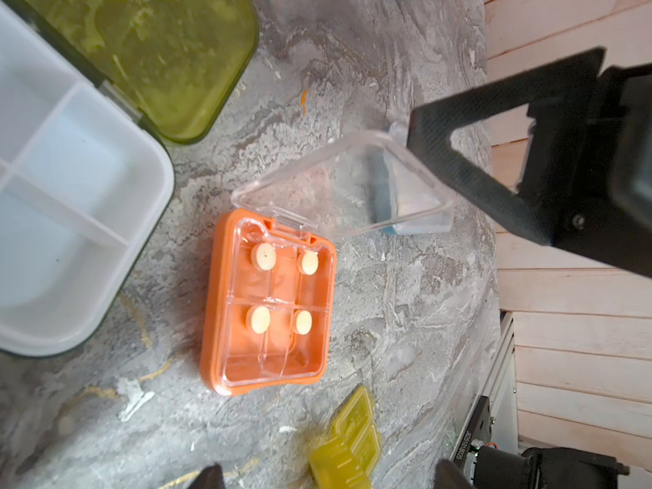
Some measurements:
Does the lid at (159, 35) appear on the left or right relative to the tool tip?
left
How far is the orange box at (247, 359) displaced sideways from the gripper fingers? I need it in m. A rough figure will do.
left 0.03 meters
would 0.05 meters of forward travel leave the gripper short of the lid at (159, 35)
yes
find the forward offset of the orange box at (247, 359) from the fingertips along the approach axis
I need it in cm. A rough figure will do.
5 centimeters
